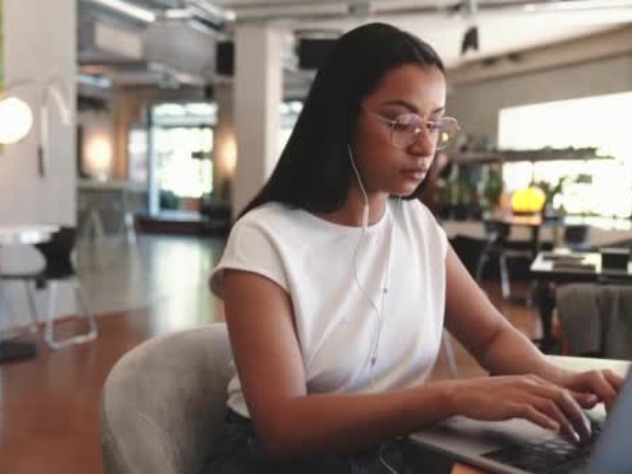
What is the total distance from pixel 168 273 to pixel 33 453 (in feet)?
20.9

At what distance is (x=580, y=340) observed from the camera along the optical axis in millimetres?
2681

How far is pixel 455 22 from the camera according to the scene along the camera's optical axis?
886cm

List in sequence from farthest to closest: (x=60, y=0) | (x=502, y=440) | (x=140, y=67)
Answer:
(x=140, y=67) → (x=60, y=0) → (x=502, y=440)

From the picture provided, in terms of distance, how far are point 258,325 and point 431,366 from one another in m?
0.38

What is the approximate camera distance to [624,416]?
0.72 metres

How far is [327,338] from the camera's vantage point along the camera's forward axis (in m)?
1.17

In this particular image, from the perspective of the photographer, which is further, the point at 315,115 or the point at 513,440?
the point at 315,115

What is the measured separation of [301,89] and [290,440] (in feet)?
49.6

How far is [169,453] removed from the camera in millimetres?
1119

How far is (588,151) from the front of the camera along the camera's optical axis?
7140 millimetres

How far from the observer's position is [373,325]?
121 centimetres

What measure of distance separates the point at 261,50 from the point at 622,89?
15.7 feet

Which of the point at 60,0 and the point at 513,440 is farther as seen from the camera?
the point at 60,0

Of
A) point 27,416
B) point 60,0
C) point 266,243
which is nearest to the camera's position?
point 266,243

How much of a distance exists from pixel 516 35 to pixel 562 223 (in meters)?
4.12

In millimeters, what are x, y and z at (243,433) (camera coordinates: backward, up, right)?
(-1156, -307, -114)

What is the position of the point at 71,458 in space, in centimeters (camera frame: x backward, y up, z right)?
(-322, -97, -107)

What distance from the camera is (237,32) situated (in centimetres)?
936

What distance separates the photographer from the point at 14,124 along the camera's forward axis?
5.61 metres

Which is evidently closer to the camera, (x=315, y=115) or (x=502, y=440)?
(x=502, y=440)

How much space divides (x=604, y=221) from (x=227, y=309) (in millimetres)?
9894

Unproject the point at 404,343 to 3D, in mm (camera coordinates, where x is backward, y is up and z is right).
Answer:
(-1242, -178, 147)
